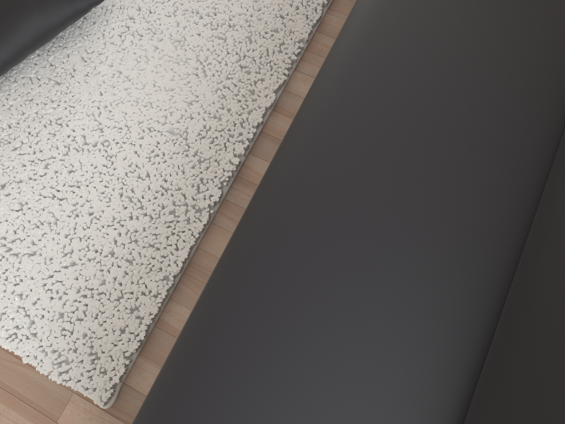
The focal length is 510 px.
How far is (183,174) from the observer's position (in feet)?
5.39

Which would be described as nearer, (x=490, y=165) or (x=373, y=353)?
(x=373, y=353)

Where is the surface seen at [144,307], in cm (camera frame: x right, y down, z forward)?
(-40, 27, 154)

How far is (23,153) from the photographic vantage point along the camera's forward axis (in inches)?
66.5

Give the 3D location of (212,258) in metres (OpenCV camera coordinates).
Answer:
(-0.21, 0.14, 1.60)

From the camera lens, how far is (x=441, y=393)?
1019mm

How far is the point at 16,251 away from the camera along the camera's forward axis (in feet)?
5.29

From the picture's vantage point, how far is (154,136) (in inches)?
65.9

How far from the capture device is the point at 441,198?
3.63 feet

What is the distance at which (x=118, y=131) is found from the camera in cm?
169

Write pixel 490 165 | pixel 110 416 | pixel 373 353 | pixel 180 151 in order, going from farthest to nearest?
pixel 180 151
pixel 110 416
pixel 490 165
pixel 373 353

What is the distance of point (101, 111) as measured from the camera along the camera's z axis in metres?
1.71

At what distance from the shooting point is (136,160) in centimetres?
165

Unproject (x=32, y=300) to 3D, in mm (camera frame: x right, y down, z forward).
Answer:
(-739, 257, 1567)

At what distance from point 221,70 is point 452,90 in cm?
85

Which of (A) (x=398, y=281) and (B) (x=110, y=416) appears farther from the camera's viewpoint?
(B) (x=110, y=416)

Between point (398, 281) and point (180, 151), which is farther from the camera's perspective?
point (180, 151)

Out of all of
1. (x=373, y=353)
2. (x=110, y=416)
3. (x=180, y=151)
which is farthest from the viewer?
(x=180, y=151)

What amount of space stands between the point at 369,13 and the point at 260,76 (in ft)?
1.80

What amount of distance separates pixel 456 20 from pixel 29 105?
4.58 feet

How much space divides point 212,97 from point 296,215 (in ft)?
2.45

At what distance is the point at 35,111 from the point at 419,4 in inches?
51.0

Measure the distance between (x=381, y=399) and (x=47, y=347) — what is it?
100 centimetres
